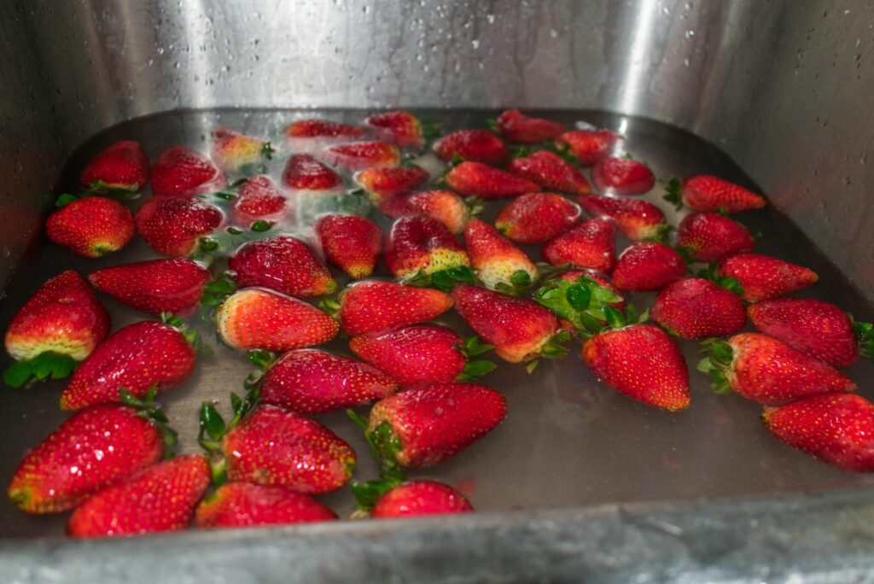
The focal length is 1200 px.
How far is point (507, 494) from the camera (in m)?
0.364
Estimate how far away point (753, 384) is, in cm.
39.7
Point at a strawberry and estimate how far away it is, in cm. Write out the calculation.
Pixel: (84, 458)
Opposite edges: (9, 498), (153, 424)
Size in the image = sqrt((153 - 9)^2 + (498 - 424)^2) = 162 px
Real size ≈ 4.6 cm
Depth = focal length * real size / size in the image = 1200 * 4.6 / 162 = 34.1 cm
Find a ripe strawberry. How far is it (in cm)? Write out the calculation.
Pixel: (768, 369)
Opposite edges: (703, 359), (853, 385)
Size in the image = sqrt((853 - 703)^2 + (385 - 359)^2) = 152 px
Real size ≈ 5.1 cm
Depth = focal length * real size / size in the image = 1200 * 5.1 / 152 = 40.3 cm
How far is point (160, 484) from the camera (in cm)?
33.9
